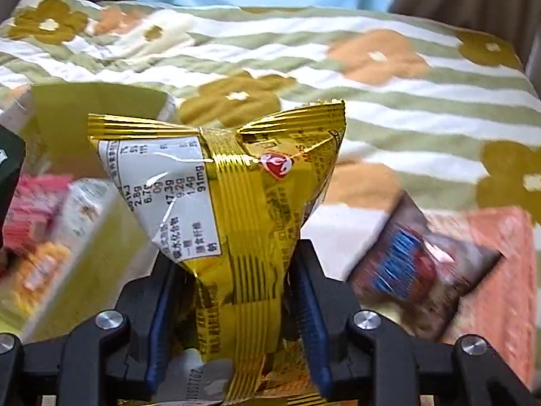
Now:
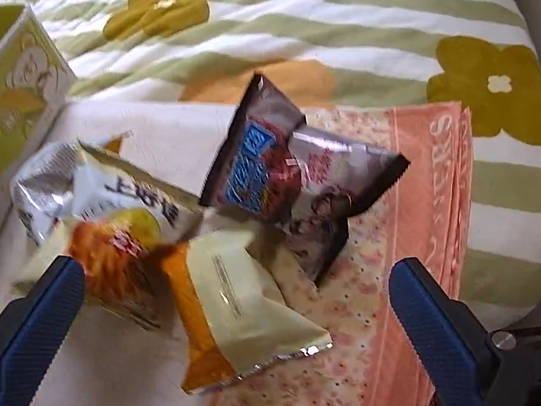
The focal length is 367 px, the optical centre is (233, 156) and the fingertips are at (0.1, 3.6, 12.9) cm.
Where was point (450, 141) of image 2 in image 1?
[516, 238]
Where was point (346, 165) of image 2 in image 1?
[466, 260]
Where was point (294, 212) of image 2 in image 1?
[432, 297]
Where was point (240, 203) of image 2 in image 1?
[389, 290]
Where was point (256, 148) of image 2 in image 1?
[405, 248]
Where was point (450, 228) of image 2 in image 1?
[523, 304]
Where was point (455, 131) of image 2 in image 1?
[520, 230]
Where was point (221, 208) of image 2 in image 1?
[365, 293]
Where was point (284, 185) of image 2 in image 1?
[426, 276]
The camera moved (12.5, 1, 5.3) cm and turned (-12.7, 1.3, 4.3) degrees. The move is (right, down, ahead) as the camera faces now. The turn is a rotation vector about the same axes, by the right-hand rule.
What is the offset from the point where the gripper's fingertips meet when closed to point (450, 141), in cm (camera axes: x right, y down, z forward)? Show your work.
Same point in image 1: (516, 238)
Lens distortion: too large to triangulate
Depth ≈ 27.1 cm
Right of the camera ≈ 18.3 cm
Down from the camera ≈ -1.2 cm
Offset = (right, down, depth) − fingertips = (18.3, -1.2, 27.1) − (0.1, 3.6, 12.9) = (18.2, -4.8, 14.2) cm
Between the fingers? no
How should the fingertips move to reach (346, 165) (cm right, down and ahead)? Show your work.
Same point in image 1: (466, 260)
Lens distortion: too large to triangulate
Depth ≈ 22.0 cm
Right of the camera ≈ 7.0 cm
Down from the camera ≈ 0.5 cm
Offset = (right, down, depth) − fingertips = (7.0, 0.5, 22.0) − (0.1, 3.6, 12.9) = (6.9, -3.1, 9.1) cm
Between the fingers? no
